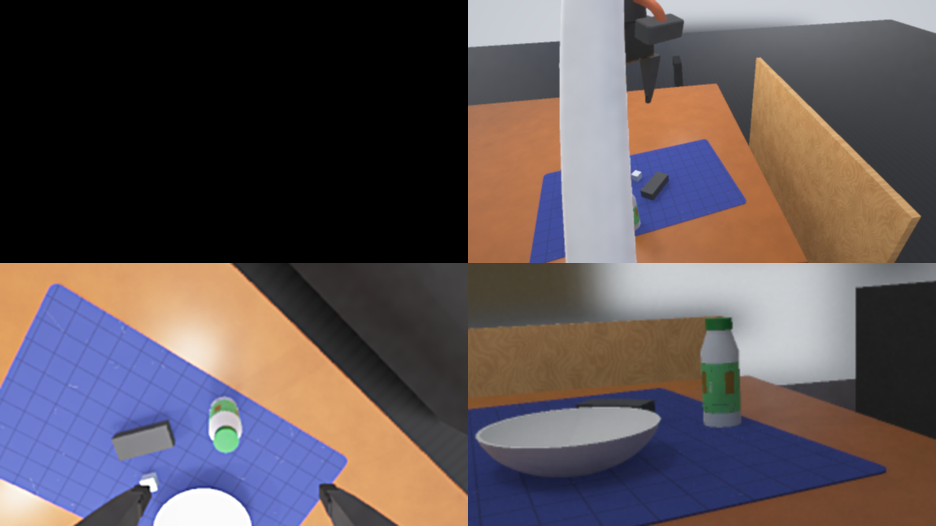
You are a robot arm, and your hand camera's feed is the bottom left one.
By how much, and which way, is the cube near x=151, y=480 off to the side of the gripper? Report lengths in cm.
13.0 centimeters to the left

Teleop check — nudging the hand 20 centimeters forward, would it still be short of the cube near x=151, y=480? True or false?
true

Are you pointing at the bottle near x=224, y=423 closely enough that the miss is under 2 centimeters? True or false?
false

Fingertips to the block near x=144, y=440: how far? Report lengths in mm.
355 millimeters

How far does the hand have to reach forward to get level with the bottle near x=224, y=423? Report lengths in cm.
24.3 centimeters

